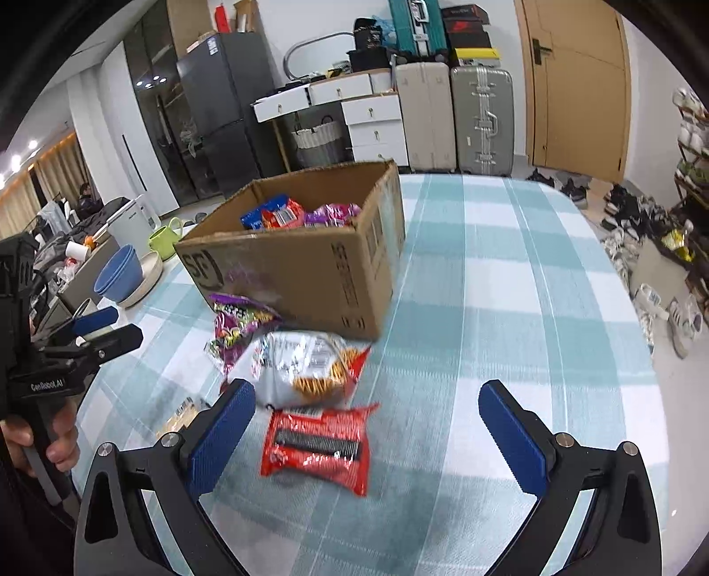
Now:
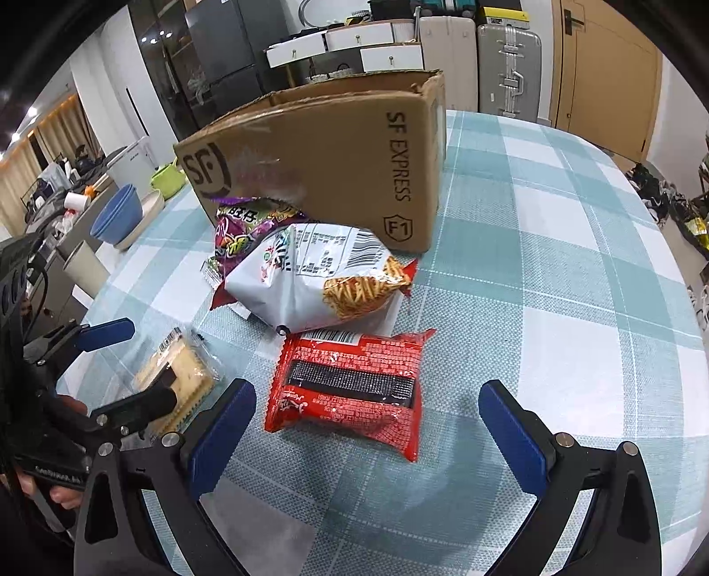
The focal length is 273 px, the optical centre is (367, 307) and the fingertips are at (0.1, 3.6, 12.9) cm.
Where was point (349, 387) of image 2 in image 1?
[315, 447]
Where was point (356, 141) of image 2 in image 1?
[313, 264]
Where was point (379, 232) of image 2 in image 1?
[339, 327]
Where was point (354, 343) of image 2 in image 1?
[318, 416]
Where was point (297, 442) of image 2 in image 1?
[284, 484]
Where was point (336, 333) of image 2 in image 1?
[306, 408]
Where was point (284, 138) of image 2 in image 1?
[260, 256]
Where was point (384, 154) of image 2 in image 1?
[333, 274]
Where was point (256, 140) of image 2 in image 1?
[239, 255]
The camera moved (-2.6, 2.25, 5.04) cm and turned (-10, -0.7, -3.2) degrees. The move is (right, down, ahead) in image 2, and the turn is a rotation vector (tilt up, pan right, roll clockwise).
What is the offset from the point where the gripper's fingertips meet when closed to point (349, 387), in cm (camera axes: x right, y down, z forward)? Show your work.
Same point in image 1: (315, 447)
Lens distortion: too large to triangulate
Depth ≈ 10.2 cm
Right of the camera = (x − centre x) × depth / focal length = (349 − 367) × 10.2 / 273 = -0.7 cm
Down from the camera = (y − centre y) × depth / focal length = (387 − 307) × 10.2 / 273 = 3.0 cm
From the fingertips = (right, down, depth) − fingertips = (-0.7, 3.0, 10.2) − (0.1, 3.6, 12.9) = (-0.8, -0.6, -2.7) cm
Between the fingers? maybe
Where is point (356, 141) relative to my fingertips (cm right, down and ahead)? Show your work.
Same point in image 1: (313, 264)
Lens distortion: too large to triangulate
Depth ≈ 11.7 cm
Right of the camera ≈ -0.5 cm
Down from the camera ≈ -8.2 cm
From the fingertips = (right, down, depth) − fingertips = (-0.5, -8.2, 11.7) − (0.1, 3.6, 12.9) = (-0.6, -11.8, -1.2) cm
Between the fingers? no
